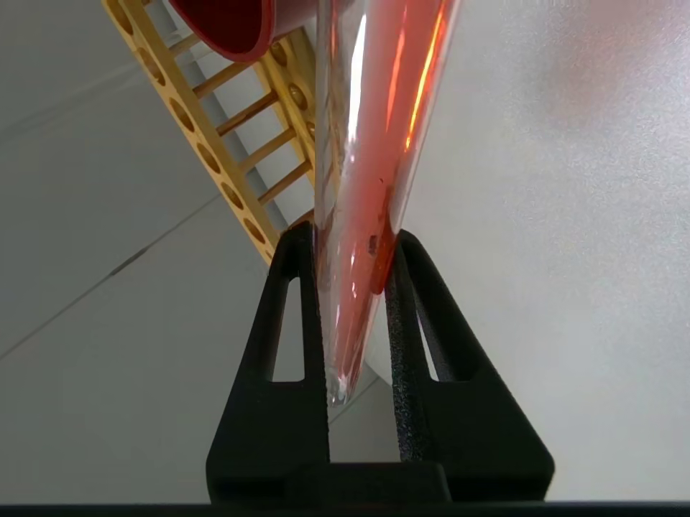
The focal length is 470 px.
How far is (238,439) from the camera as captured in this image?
71 mm

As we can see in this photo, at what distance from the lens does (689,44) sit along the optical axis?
5.48 inches

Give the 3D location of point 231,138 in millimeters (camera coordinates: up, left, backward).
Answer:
(133, 127, -508)

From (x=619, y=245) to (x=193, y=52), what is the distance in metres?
0.397

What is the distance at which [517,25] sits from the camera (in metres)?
0.175

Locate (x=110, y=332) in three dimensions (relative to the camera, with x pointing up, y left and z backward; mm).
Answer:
(-83, 261, -495)

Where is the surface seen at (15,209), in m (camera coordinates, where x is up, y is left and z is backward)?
(0.046, 0.307, -0.406)

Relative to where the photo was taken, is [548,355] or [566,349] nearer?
[566,349]

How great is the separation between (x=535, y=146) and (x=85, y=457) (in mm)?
570

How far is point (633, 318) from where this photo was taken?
0.753 feet

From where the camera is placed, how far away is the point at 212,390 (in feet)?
1.955

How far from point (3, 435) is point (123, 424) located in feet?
0.397

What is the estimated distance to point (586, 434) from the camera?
1.120ft

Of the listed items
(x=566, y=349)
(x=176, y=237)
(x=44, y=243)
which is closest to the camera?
(x=566, y=349)

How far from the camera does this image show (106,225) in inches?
18.06

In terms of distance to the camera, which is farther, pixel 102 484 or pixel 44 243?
pixel 102 484

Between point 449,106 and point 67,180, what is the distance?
37.3cm

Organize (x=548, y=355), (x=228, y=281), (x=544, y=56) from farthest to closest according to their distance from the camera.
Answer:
(x=228, y=281), (x=548, y=355), (x=544, y=56)

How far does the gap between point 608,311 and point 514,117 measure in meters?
0.110

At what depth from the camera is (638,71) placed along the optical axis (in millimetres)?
154

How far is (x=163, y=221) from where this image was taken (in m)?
0.494

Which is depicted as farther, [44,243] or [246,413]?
[44,243]

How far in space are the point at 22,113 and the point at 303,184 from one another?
257 mm
